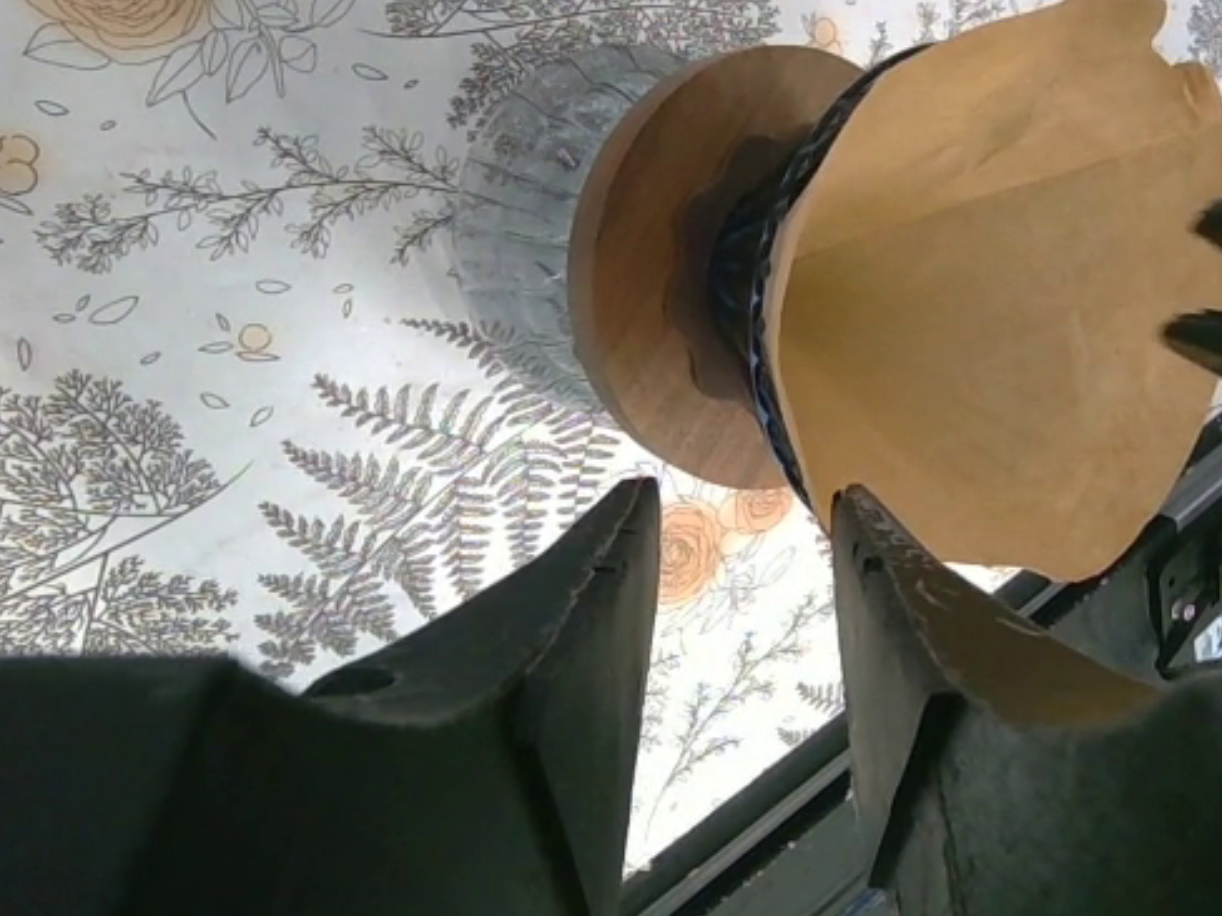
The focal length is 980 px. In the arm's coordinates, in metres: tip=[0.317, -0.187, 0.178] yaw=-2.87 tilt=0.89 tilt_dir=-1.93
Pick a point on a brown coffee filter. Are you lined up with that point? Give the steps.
Brown coffee filter: pixel (987, 257)
Where the gripper would land if lowered vertically: (404, 348)
Offset right in the picture ≈ 0.072 m
Offset up in the picture ≈ 0.034 m
Picture right, in the arm's axes = (cos(yaw), sin(yaw)) = (cos(-2.87), sin(-2.87)) = (-0.963, -0.268)
Picture up, in the arm's axes = (-sin(yaw), cos(yaw)) = (0.268, -0.963)
Move = offset right · picture right + offset up · picture up = 0.072 · (-0.963, -0.268) + 0.034 · (0.268, -0.963) = (-0.060, -0.052) m
New position = tip + move = (0.317, -0.187) + (-0.060, -0.052) = (0.257, -0.239) m
Distance to move = √((-0.060)² + (-0.052)²) = 0.079 m
Lined up (within 0.02 m)? 0.079 ≥ 0.02, so no
